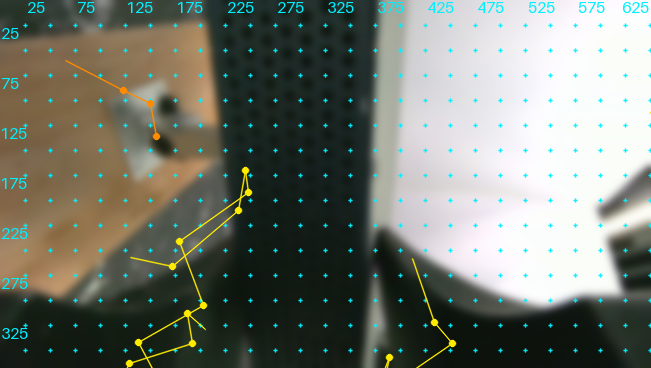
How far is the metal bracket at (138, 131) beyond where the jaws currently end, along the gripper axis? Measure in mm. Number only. 222
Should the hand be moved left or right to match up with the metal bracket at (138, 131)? left
